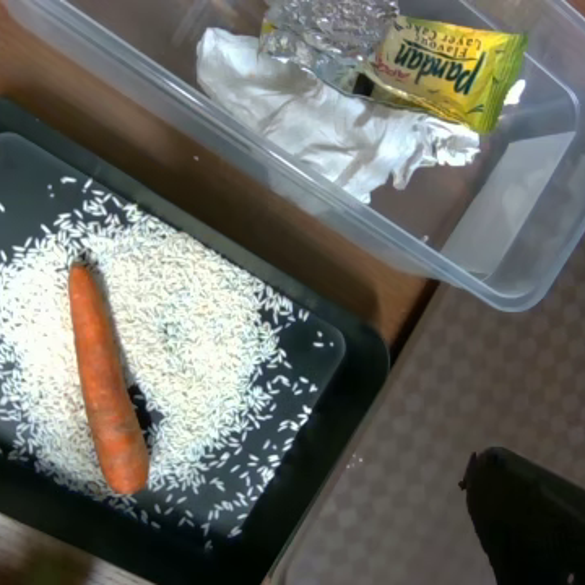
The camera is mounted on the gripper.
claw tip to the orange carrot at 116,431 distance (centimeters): 20.9
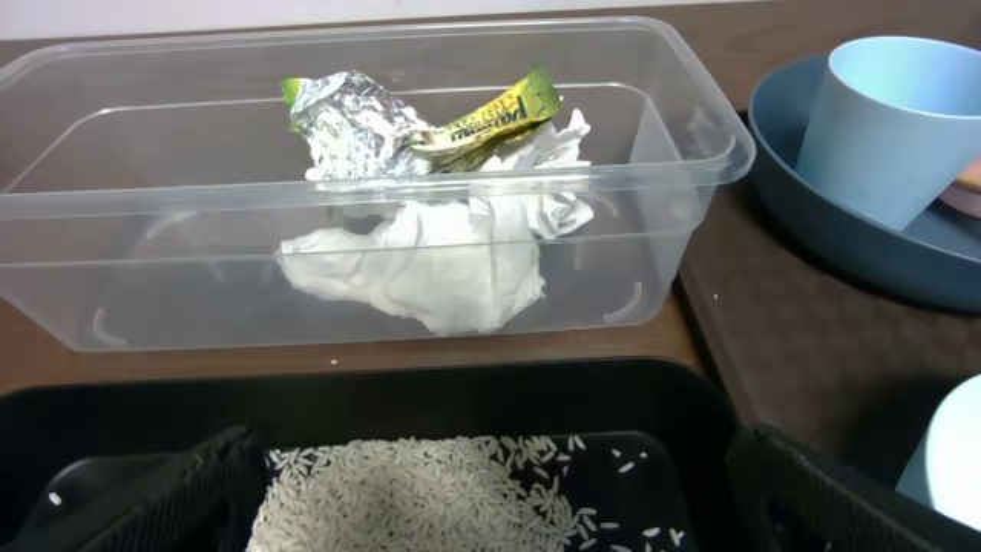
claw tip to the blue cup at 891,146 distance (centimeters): 22.6
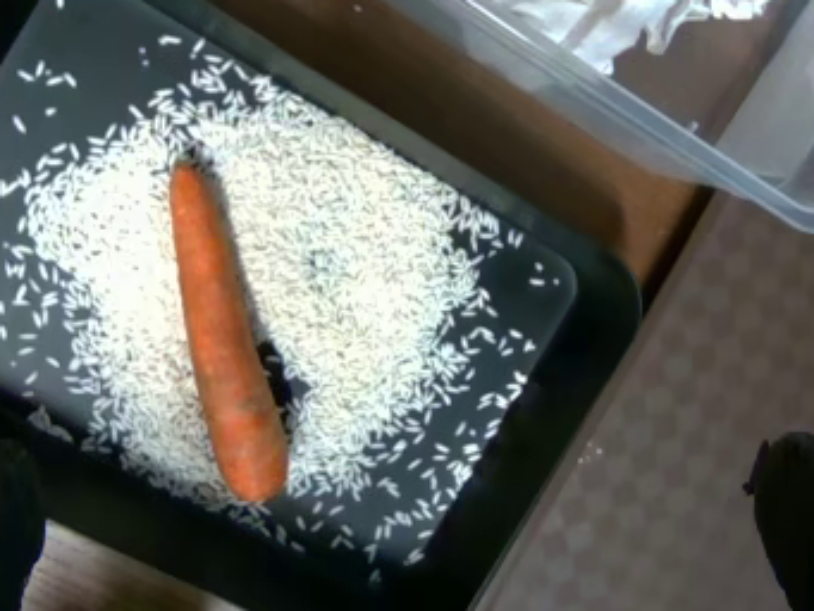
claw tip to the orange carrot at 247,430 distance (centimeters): 21.0
